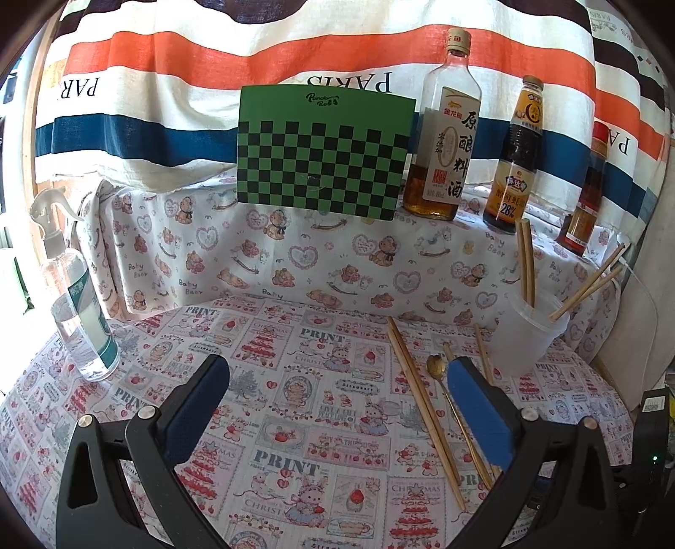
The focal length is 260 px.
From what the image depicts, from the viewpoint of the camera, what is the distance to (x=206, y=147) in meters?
0.28

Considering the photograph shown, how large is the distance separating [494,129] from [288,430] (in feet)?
1.45

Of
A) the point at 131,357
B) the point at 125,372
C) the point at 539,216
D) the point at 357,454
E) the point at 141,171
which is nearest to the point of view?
the point at 357,454

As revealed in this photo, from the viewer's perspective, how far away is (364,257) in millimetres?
308

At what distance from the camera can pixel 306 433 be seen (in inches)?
7.89

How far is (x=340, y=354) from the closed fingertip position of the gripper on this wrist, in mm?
167

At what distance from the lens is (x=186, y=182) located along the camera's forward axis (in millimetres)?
304

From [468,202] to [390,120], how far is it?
23.1 cm

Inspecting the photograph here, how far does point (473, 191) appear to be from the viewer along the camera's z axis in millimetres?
357

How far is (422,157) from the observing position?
264mm

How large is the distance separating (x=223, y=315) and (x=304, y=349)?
0.12 meters

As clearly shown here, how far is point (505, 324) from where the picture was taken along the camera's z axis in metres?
0.28

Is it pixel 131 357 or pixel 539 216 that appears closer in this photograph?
pixel 131 357

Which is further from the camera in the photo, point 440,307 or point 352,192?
point 440,307

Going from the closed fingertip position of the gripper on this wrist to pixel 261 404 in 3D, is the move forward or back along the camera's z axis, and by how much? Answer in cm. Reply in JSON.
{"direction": "forward", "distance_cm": 8.8}

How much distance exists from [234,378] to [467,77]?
0.43m

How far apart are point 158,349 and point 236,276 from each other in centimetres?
14.7

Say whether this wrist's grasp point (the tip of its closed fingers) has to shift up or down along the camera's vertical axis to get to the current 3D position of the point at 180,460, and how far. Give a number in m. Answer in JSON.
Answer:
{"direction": "down", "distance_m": 0.022}

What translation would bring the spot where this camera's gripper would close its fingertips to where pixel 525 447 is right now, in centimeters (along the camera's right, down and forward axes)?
(5.3, 1.1, -8.4)

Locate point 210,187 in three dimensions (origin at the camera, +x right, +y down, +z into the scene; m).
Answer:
(-0.169, -0.126, 0.302)

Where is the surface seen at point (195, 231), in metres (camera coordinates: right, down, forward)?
(-0.188, -0.068, 0.305)

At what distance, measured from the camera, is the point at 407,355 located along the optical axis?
0.963 feet

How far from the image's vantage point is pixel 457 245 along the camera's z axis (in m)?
0.29

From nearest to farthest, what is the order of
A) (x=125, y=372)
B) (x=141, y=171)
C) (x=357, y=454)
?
(x=357, y=454)
(x=125, y=372)
(x=141, y=171)

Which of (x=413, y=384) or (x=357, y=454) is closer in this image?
(x=357, y=454)

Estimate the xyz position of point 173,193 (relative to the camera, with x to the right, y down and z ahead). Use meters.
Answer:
(-0.224, -0.122, 0.290)

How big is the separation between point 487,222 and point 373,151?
0.708ft
